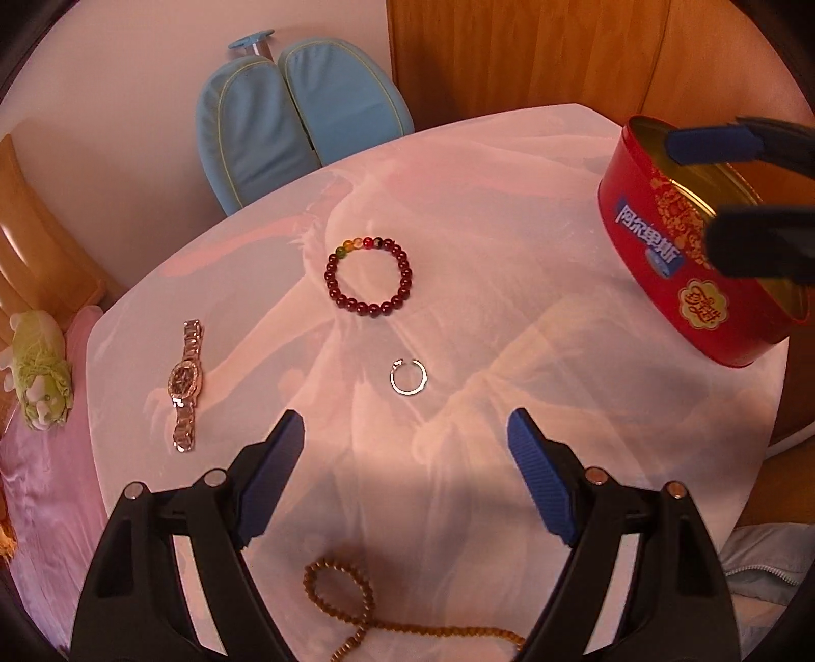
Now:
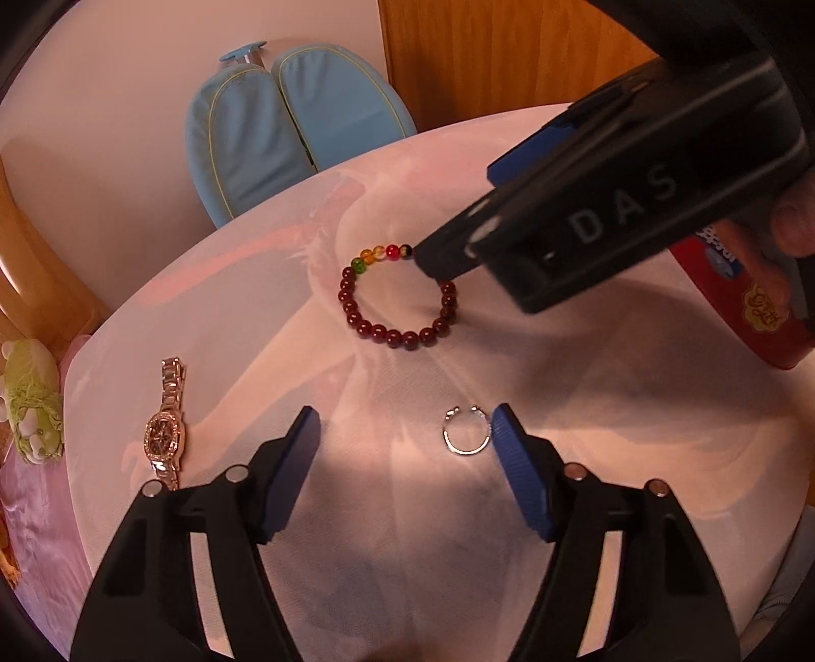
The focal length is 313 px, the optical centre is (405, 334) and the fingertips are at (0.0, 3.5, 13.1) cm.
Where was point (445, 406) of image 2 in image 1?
[394, 358]
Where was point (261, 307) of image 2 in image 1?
[265, 282]
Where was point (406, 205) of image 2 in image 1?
[384, 203]
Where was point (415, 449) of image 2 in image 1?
[371, 388]
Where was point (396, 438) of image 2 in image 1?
[358, 381]
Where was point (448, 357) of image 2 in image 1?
[400, 323]
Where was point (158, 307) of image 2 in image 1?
[177, 281]
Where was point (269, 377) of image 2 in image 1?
[269, 334]
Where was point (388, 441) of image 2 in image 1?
[352, 383]
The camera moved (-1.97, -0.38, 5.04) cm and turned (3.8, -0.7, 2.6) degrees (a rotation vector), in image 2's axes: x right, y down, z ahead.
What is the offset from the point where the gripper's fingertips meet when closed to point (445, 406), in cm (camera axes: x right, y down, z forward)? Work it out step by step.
Match in image 1: (394, 358)
Lens distortion: small
With the camera's turn undone = (394, 358) rotated by (-3.8, 0.7, -2.6) degrees = (399, 379)
Shift in x = 399 - 445 = -46 px
Pixels from centre = 399 - 405 = -6 px
Depth = (focal length * move right - pixels from centre * move ahead) / shift = (313 * (-1.97) - (-6) * 5.04) / (-46) = (-616.61 - (-30.24)) / (-46) = -586.37 / (-46) = 12.7 cm
Right of the camera = (x - centre x) * depth / focal length = (445 - 405) * 12.7 / 313 = 1.6 cm
Down from the camera = (y - centre y) * depth / focal length = (406 - 334) * 12.7 / 313 = 2.9 cm
Offset = (right, down, depth) - fingertips = (1.6, 2.9, 12.7) - (0.0, 3.5, 13.1) = (1.6, -0.6, -0.4) cm
Would closing now pinch that exact spot? yes
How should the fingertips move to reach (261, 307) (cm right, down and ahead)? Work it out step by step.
Match in image 1: (265, 282)
Lens distortion: small
With the camera's turn undone = (265, 282) rotated by (-3.8, 0.7, -2.6) degrees = (269, 310)
Shift in x = 269 - 261 = 8 px, too small to triangulate
Depth ~ 16.5 cm
Right of the camera ~ -8.2 cm
Down from the camera ~ -1.5 cm
Offset = (right, down, depth) - fingertips = (-8.2, -1.5, 16.5) - (0.0, 3.5, 13.1) = (-8.2, -5.0, 3.4) cm
Would closing now pinch that exact spot? no
